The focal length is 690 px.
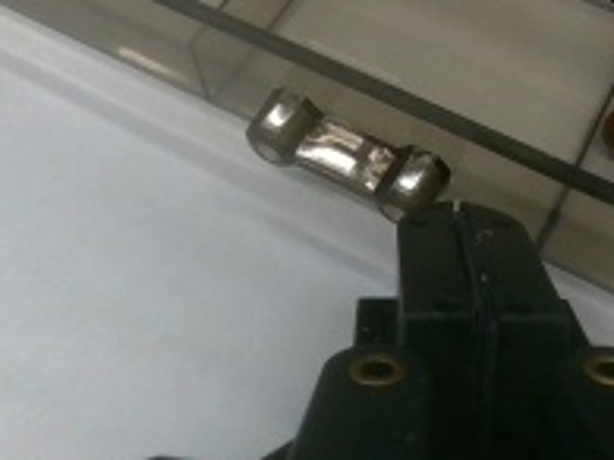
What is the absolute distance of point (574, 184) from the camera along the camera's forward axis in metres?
0.096

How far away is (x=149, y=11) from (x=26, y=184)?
42 mm

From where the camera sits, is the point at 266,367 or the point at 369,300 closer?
the point at 369,300

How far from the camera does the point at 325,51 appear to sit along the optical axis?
0.146 metres

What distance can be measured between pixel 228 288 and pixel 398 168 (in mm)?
37

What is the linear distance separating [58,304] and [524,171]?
3.25 inches

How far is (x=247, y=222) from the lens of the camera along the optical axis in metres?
0.129

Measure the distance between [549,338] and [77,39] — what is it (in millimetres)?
122

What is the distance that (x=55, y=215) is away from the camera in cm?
13.3

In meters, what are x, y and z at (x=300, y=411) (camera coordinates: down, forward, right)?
(0.029, 0.112, -0.001)

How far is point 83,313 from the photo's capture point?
0.124m

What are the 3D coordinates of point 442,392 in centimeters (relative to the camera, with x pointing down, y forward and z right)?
(1.7, 7.2, 1.4)

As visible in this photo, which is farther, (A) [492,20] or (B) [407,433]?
(A) [492,20]

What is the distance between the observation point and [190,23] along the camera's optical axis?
0.119 m

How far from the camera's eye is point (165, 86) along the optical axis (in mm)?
145

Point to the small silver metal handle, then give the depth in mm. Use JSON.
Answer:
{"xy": [347, 152], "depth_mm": 115}

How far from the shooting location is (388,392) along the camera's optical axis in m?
0.064

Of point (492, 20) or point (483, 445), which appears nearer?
point (483, 445)
